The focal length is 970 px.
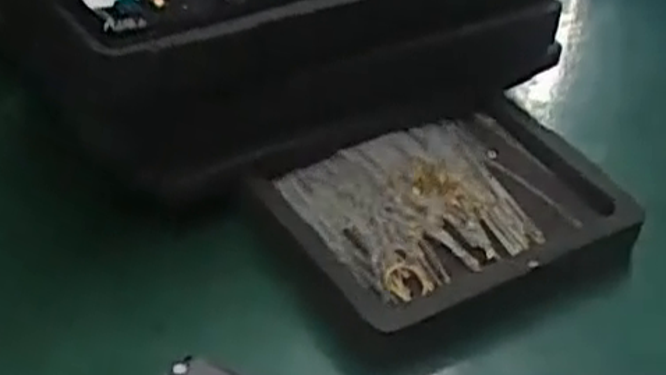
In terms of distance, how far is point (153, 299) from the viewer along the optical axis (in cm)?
39.5

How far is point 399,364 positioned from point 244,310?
0.07 meters

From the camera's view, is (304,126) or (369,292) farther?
(304,126)

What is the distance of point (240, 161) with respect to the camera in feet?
1.39

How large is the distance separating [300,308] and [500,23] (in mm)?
173

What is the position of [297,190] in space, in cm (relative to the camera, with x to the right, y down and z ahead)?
(-1.6, 0.1, 43.9)

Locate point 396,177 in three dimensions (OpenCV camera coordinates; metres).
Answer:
(0.029, -0.005, 0.447)

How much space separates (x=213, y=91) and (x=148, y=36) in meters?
0.04

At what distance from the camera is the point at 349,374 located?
0.39 meters

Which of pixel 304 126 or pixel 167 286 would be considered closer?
pixel 167 286

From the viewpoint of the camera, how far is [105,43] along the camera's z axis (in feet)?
1.21

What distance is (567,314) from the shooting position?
1.361ft

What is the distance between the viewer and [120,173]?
40.4 centimetres

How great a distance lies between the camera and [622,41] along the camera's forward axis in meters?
0.60

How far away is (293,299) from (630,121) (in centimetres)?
24.2

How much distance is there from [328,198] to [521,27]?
0.13m

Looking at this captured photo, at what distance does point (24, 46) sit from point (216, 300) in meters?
0.18

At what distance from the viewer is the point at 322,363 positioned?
1.296 ft

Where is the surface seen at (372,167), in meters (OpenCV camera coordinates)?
(0.018, -0.009, 0.451)

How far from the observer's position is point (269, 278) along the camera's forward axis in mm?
400
